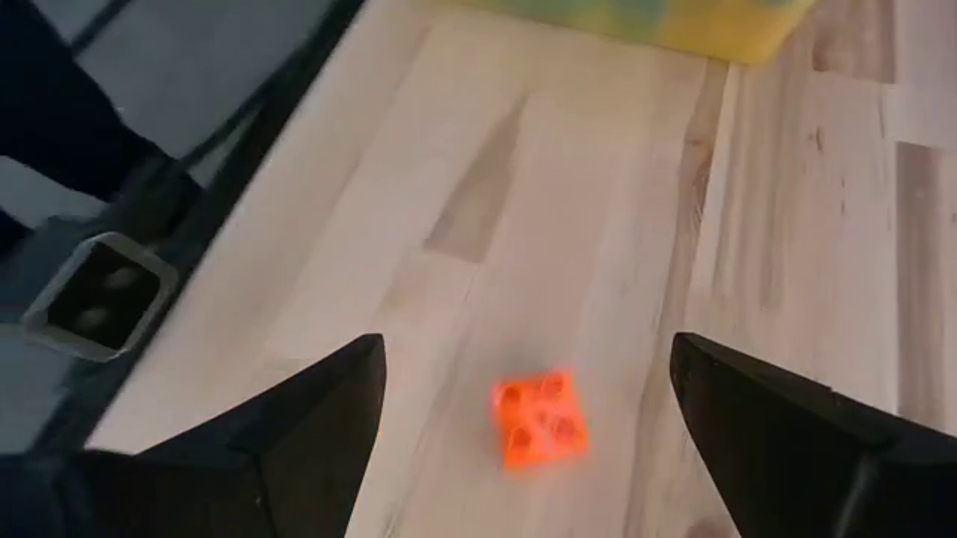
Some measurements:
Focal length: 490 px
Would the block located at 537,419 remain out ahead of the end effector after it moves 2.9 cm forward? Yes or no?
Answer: Yes.
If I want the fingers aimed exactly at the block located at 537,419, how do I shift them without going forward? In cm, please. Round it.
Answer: 1 cm to the right and 6 cm down should do it.
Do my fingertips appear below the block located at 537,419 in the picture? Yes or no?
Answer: No.
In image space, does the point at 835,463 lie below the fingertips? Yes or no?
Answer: Yes.
